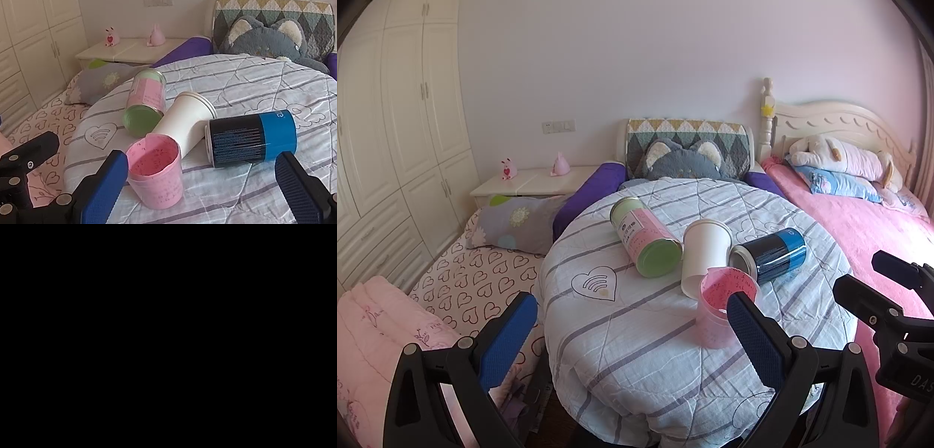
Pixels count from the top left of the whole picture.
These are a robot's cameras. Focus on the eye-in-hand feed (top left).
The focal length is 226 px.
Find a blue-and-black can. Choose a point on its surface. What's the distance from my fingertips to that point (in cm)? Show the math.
Where the fingertips would meet: at (202, 157), depth: about 12.9 cm
Blue-and-black can: at (252, 135), depth: about 26.0 cm
Forward = object depth - fingertip depth = 26.0 - 12.9 = 13.1 cm
Right of the fingertips: about 6.1 cm
Down from the fingertips: about 1.1 cm
Total distance = sqrt(forward^2 + right^2 + down^2) = sqrt(13.1^2 + 6.1^2 + 1.1^2) = 14.5 cm
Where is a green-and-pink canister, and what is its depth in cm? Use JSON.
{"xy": [147, 103], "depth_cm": 32.8}
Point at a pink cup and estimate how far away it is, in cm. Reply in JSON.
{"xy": [156, 175], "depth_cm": 20.5}
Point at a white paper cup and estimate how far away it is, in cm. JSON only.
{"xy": [185, 124], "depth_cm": 29.3}
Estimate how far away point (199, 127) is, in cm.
30.1
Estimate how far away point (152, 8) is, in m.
1.565
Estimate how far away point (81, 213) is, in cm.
6.4
